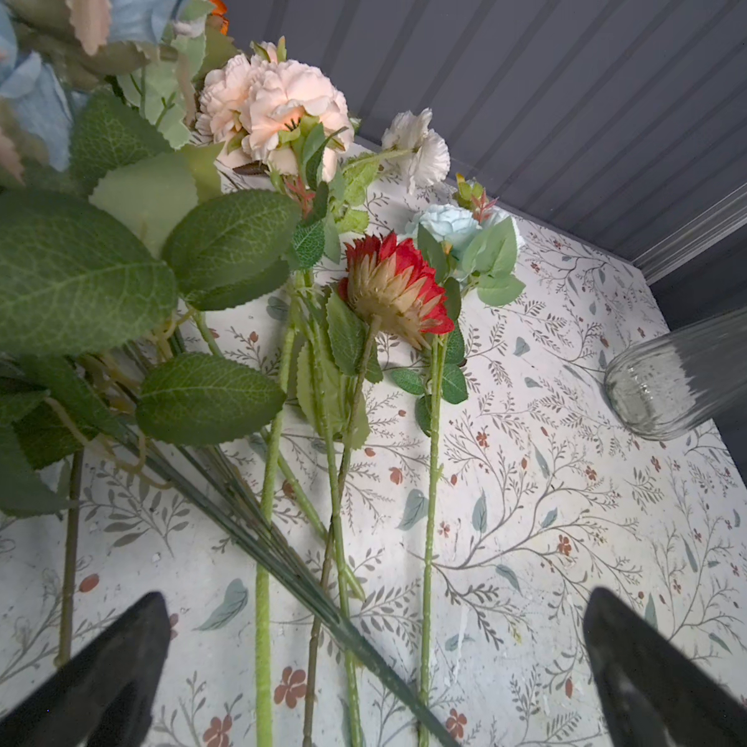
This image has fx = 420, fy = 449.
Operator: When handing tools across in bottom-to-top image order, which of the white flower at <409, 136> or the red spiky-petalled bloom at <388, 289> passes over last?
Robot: the white flower
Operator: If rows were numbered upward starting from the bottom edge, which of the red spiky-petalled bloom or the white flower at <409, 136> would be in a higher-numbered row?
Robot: the white flower
